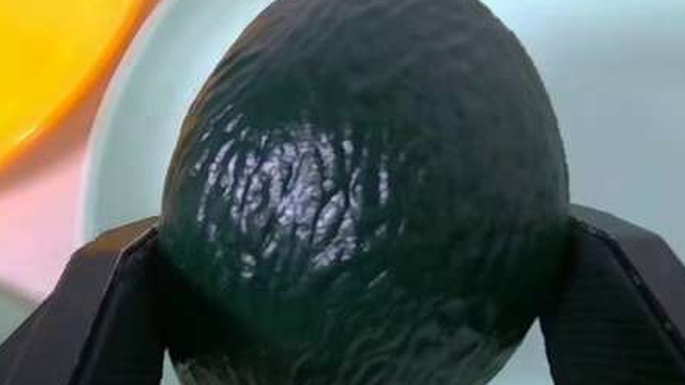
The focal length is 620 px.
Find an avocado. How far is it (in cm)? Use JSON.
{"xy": [363, 218], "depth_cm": 7.0}
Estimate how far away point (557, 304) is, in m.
0.090
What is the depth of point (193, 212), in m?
0.077
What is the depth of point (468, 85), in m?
0.076
